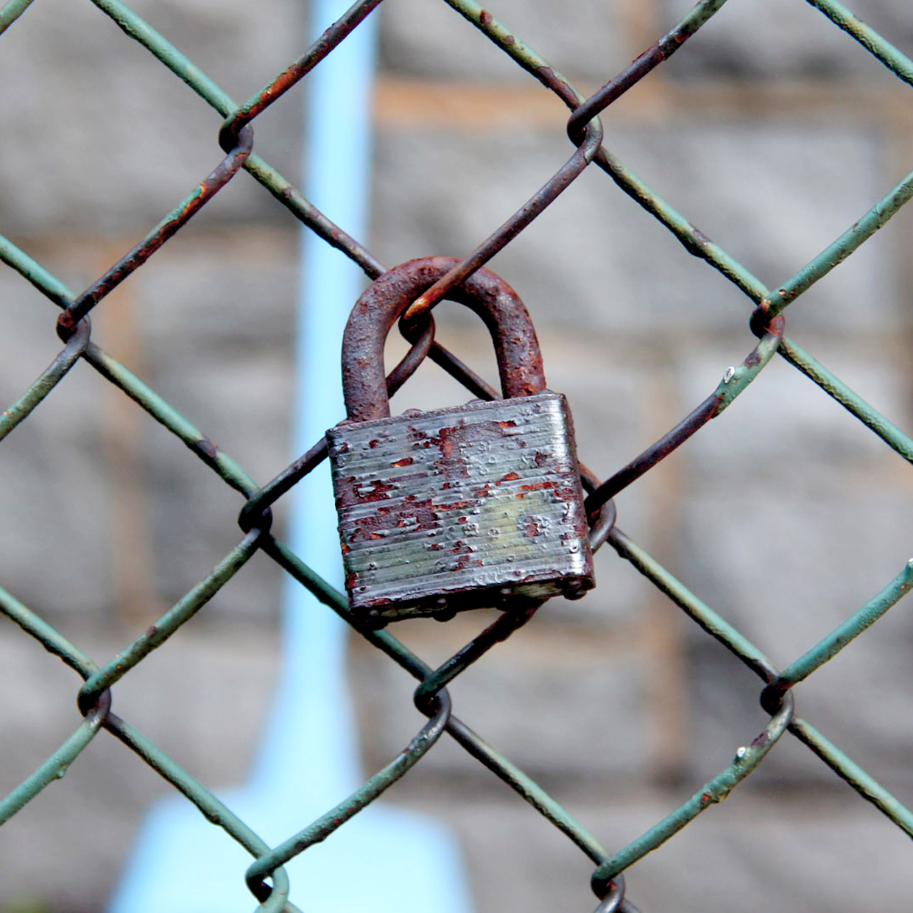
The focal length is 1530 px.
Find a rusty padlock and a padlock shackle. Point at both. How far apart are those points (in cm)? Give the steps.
Rusty padlock: pixel (456, 470), depth ≈ 27.1 cm
Padlock shackle: pixel (394, 306), depth ≈ 28.0 cm
Gap across the image ≈ 3.2 cm
Depth gap = 28.0 - 27.1 = 0.9 cm
Straight-line distance = √(gap across the image² + depth gap²) = √(3.2² + 0.9²) = 3.3 cm
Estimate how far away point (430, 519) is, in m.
0.270
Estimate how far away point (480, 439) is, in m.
0.271
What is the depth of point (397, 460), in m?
0.272
